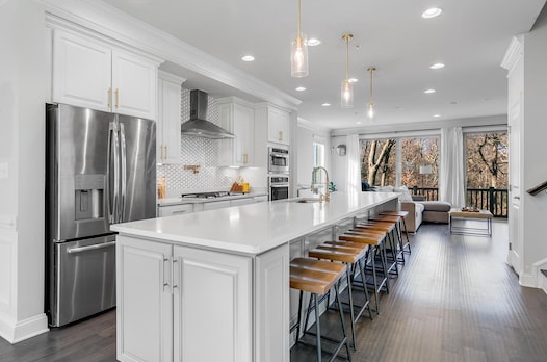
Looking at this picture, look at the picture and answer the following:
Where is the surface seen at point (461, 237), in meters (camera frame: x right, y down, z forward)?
(3.48, 1.05, 5.91)

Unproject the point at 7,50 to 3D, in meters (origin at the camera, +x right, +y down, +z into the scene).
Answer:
(-2.01, -0.99, 2.34)

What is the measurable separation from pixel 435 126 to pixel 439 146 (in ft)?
1.90

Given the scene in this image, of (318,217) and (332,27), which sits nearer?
(318,217)

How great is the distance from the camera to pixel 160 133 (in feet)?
12.8

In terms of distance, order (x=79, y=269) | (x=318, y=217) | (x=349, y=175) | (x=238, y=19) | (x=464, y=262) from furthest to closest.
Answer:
(x=349, y=175), (x=464, y=262), (x=238, y=19), (x=79, y=269), (x=318, y=217)

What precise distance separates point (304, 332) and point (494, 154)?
8824 mm

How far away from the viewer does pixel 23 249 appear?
7.58 ft

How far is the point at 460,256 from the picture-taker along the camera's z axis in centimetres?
459

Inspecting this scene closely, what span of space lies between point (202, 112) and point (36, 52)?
2.44 m

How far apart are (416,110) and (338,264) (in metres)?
6.66

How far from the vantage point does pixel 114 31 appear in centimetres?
288

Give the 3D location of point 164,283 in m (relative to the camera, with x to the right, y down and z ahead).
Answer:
(-0.56, 0.53, 1.63)

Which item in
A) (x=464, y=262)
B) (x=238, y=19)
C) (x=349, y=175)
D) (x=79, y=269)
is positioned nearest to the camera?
(x=79, y=269)

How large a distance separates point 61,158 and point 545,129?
4.56 m

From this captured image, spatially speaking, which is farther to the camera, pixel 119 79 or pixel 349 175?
pixel 349 175

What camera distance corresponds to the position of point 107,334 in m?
2.39

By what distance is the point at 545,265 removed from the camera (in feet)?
10.9

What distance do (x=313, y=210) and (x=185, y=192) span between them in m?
2.76

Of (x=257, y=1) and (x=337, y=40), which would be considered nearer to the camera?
(x=257, y=1)

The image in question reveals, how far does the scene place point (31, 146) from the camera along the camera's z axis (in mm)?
2347

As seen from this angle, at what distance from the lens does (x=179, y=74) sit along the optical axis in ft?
13.1

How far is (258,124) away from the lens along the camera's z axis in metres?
5.65
